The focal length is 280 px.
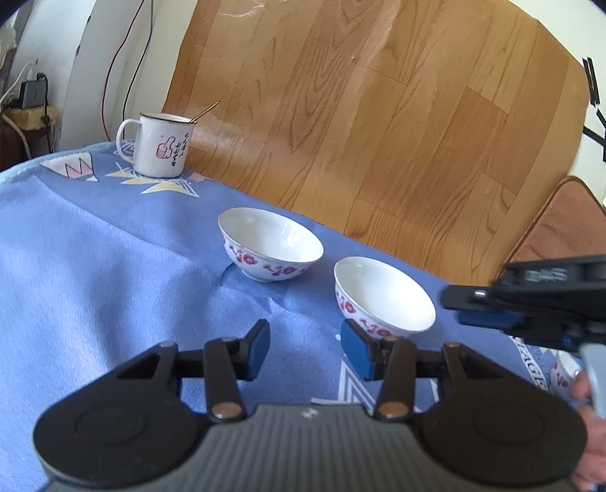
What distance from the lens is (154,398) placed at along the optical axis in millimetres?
56

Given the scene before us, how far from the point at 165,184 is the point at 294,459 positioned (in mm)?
355

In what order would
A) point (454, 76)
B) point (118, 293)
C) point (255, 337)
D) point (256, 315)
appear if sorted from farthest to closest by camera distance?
point (454, 76) → point (256, 315) → point (118, 293) → point (255, 337)

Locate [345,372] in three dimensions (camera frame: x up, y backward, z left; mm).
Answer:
(-75, -177, -23)

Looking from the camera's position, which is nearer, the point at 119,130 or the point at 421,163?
the point at 119,130

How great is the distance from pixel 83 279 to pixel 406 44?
0.507 meters

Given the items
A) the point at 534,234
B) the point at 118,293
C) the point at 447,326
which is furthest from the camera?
the point at 534,234

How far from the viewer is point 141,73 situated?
408 mm

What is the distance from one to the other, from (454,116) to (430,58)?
0.106 metres

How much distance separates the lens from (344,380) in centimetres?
16.9

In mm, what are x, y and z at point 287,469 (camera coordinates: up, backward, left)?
(-36, -38, 4)

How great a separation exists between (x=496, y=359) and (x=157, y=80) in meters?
0.716

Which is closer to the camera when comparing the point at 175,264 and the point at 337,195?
the point at 175,264

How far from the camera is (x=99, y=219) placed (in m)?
0.206

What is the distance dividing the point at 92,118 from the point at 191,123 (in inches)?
11.85

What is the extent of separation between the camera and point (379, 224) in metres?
0.454

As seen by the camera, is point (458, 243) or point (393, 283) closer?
point (393, 283)

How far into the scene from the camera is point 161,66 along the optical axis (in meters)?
0.400

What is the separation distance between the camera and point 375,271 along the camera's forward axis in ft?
0.839

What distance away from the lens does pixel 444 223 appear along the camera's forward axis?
454 millimetres

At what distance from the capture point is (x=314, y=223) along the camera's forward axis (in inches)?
16.04

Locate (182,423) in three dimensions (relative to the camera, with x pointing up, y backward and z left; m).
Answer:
(-0.036, -0.050, 0.028)

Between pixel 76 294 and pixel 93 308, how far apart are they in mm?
19
